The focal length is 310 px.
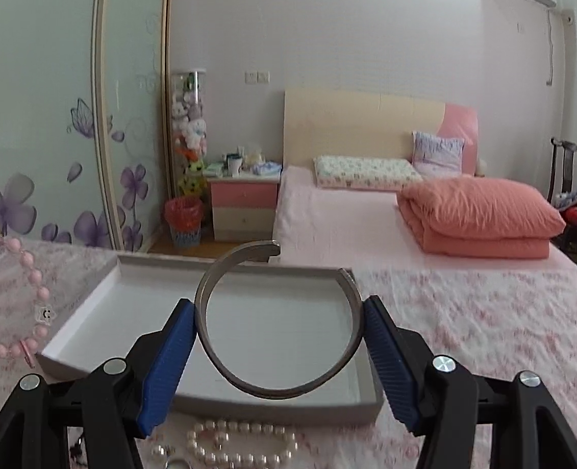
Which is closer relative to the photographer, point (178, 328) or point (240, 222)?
point (178, 328)

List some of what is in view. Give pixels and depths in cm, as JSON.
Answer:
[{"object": "folded coral quilt", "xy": [482, 217], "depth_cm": 103.3}, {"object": "nightstand", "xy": [244, 207], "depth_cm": 203.5}, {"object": "bed", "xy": [332, 217], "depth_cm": 143.0}]

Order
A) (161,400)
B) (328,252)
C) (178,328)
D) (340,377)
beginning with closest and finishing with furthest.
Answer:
1. (161,400)
2. (178,328)
3. (340,377)
4. (328,252)

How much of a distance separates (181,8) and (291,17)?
0.825 meters

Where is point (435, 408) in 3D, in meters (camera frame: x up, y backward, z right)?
(-0.042, -0.061, 0.035)

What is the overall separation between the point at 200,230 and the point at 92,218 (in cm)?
82.4

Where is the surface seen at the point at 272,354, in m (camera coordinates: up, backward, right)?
(-0.120, -0.300, -0.015)

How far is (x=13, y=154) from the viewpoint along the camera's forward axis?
79.4cm

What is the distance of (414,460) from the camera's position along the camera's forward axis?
187 mm

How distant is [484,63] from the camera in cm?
186.1

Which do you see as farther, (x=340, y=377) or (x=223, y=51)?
(x=223, y=51)

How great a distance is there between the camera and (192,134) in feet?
6.567

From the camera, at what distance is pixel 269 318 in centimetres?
35.1

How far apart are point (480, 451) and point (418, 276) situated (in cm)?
28.9

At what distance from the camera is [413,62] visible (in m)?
1.922

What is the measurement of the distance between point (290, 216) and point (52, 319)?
1.190 meters

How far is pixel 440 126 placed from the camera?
2031 millimetres

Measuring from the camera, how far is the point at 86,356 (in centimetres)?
26.4
